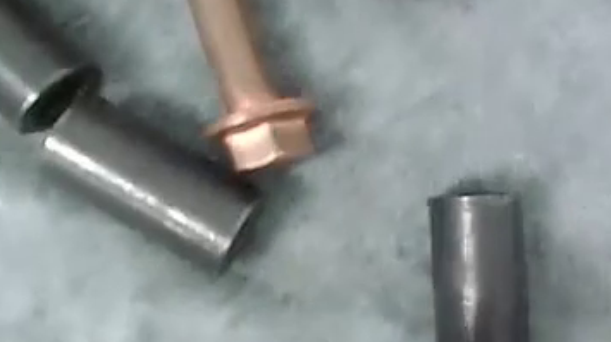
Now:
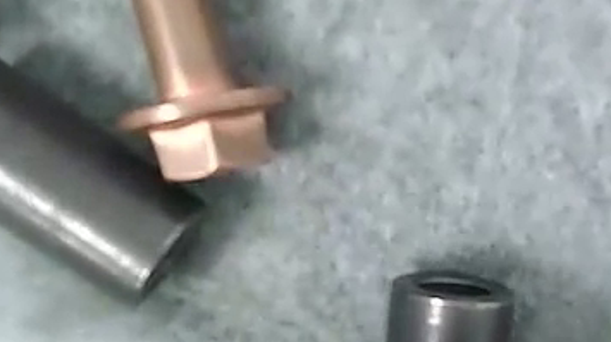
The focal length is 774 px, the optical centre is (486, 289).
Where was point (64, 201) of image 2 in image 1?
[163, 194]
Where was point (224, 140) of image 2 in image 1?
[280, 135]
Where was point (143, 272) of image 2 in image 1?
[224, 245]
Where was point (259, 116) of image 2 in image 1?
[301, 120]
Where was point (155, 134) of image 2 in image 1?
[228, 137]
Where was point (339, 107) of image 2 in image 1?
[355, 119]
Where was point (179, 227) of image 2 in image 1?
[247, 210]
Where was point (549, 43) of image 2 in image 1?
[506, 58]
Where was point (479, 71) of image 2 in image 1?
[456, 84]
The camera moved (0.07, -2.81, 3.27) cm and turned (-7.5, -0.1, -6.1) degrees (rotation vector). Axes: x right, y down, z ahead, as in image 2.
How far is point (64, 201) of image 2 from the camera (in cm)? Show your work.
Same point in image 1: (163, 194)
Lens distortion: small
Without the rotation = (163, 194) rotated by (7.5, 0.1, 6.1) degrees = (173, 54)
Disparity in y = 54 - 201 = -147 px
Pixels from centre = 54 - 289 = -235 px
Depth = (focal length * move down - pixels from centre * move ahead) / disparity = (774 * (-2.81) - (-235) * 3.27) / (-147) = (-2174.94 - (-768.45)) / (-147) = -1406.49 / (-147) = 9.6 cm
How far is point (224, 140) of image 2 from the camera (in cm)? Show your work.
Same point in image 1: (280, 135)
Lens distortion: small
Without the rotation = (280, 135) rotated by (7.5, 0.1, 6.1) degrees = (297, 4)
Disparity in y = 4 - 140 = -136 px
Pixels from centre = 4 - 289 = -285 px
Depth = (focal length * move down - pixels from centre * move ahead) / disparity = (774 * (-2.81) - (-285) * 3.27) / (-136) = (-2174.94 - (-931.95)) / (-136) = -1242.99 / (-136) = 9.1 cm
